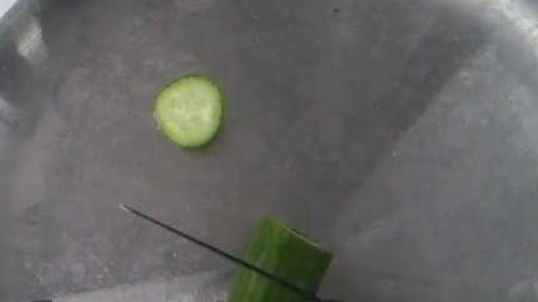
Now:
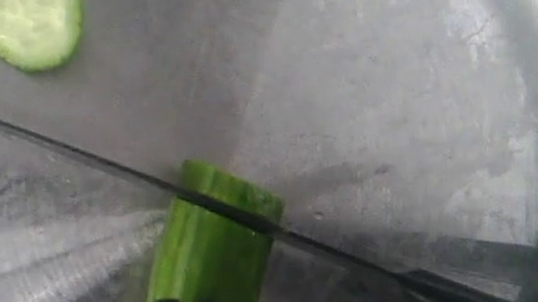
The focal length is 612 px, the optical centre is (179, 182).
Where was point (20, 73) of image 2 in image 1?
[177, 147]
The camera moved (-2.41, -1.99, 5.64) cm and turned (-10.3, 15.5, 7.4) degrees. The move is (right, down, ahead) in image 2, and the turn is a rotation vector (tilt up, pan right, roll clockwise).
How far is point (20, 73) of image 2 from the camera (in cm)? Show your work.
Same point in image 1: (177, 147)
Lens distortion: small
Without the rotation = (177, 147) rotated by (10.3, -15.5, -7.4) degrees = (-8, 42)
Parallax in y = 42 - 73 = -31 px
Pixels from centre = 42 - 182 = -140 px
Depth = (focal length * move down - pixels from centre * move ahead) / parallax = (612 * (-1.99) - (-140) * 5.64) / (-31) = (-1217.88 - (-789.6)) / (-31) = -428.28 / (-31) = 13.8 cm
